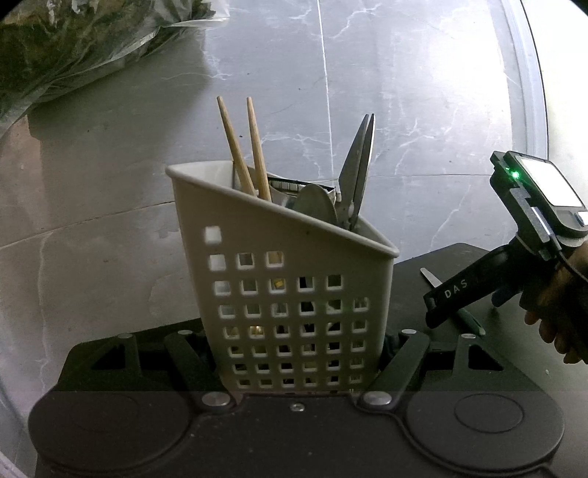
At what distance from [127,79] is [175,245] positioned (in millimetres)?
197

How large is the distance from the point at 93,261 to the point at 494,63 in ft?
3.021

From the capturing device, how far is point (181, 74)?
9.11 inches

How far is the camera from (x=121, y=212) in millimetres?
246

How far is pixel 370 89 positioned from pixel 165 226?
325 millimetres

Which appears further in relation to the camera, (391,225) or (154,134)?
(391,225)

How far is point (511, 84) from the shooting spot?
1.694 ft

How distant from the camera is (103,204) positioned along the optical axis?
23.4 cm

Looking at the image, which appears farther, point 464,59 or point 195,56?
point 464,59

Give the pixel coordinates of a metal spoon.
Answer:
(315, 206)

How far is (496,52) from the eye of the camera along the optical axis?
462 millimetres

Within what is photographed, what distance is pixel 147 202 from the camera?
25.7 cm

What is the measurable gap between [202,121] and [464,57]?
0.554 m

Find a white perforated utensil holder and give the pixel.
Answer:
[294, 294]

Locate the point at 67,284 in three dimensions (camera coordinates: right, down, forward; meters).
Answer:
(-0.271, 0.039, 0.230)

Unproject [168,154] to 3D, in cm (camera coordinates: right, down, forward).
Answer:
(-14.1, -10.1, 25.3)

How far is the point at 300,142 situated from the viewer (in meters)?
0.314

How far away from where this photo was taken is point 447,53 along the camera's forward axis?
0.382 metres

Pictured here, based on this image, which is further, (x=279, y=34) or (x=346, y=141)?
(x=346, y=141)
